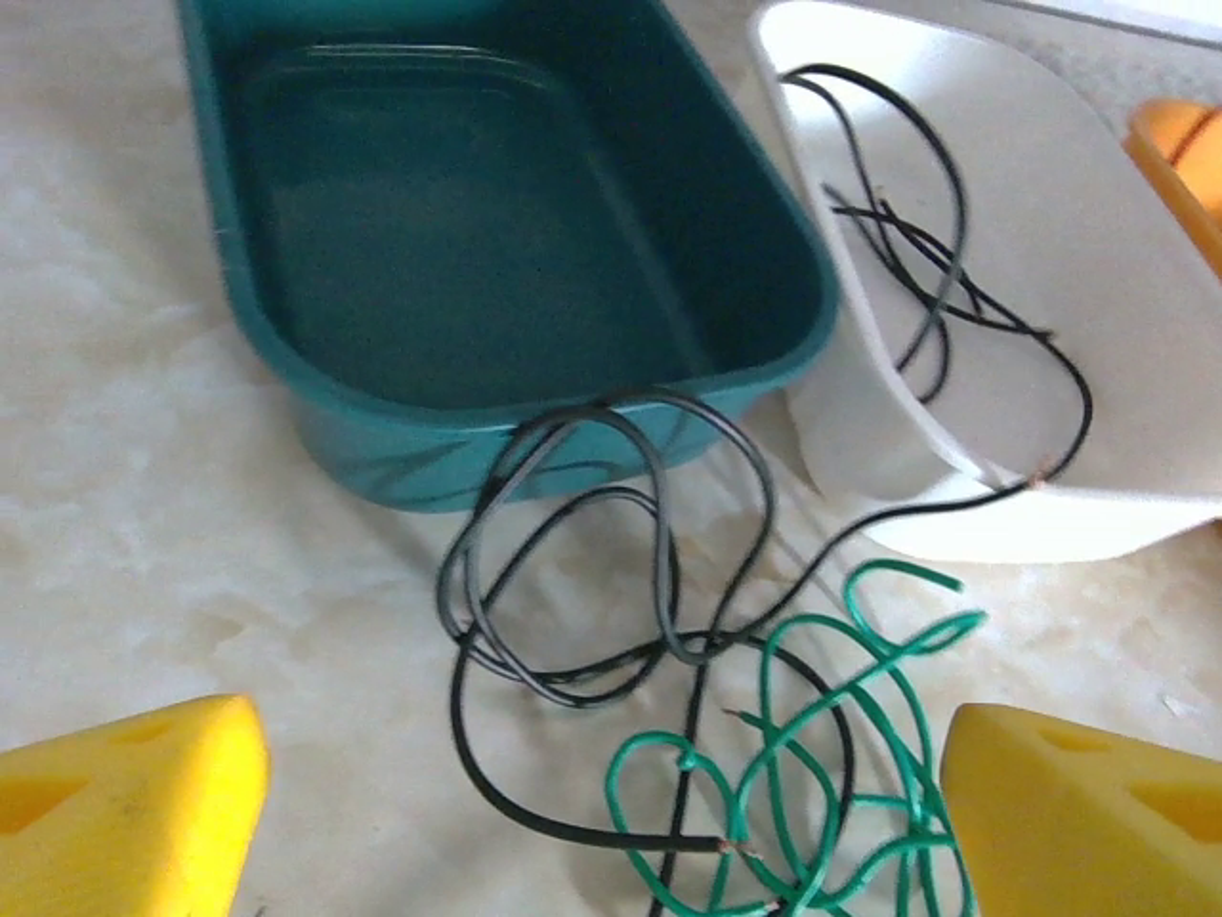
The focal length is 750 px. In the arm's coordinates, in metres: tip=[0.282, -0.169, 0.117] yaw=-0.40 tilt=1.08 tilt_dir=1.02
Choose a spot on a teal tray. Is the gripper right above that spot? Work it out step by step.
Teal tray: at (382, 411)
Going straight down, the gripper lands at: (479, 848)
Offset right in the image ≈ -0.037 m
Offset up in the image ≈ 0.072 m
Image right, in the arm's axes = (cos(yaw), sin(yaw)) = (cos(-0.40), sin(-0.40)) = (0.921, -0.389)
Image up, in the arm's axes = (-sin(yaw), cos(yaw)) = (0.389, 0.921)
Move = offset right × image right + offset up × image up = -0.037 × (0.921, -0.389) + 0.072 × (0.389, 0.921) = (-0.006, 0.081) m
Goal = tip + move = (0.282, -0.169) + (-0.006, 0.081) = (0.276, -0.088) m
Distance to move = √((-0.006)² + 0.081²) = 0.081 m
Lined up (within 0.02 m)? 0.081 ≥ 0.02, so no
